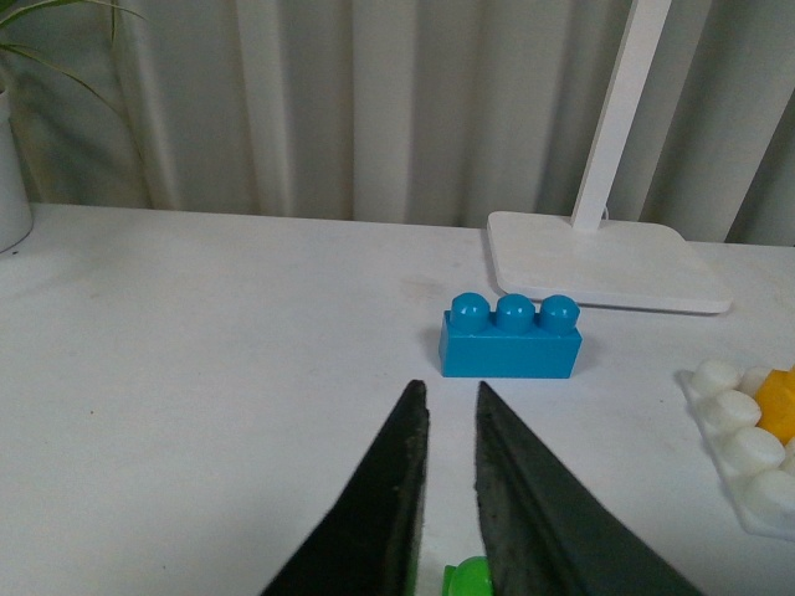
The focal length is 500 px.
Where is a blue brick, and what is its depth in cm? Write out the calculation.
Position in the image: (512, 337)
Endpoints: (442, 334), (582, 338)
Size in the image = √((582 − 442)² + (338 − 334)²) = 140 px
Actual size ≈ 10.0 cm
Distance = focal length × actual size ÷ size in the image = 500 × 10.0 ÷ 140 = 35.7 cm
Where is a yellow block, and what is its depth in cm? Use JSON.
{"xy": [778, 404], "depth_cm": 31.5}
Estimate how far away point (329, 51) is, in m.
0.57
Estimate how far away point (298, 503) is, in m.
0.28
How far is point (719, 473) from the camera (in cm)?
30.9
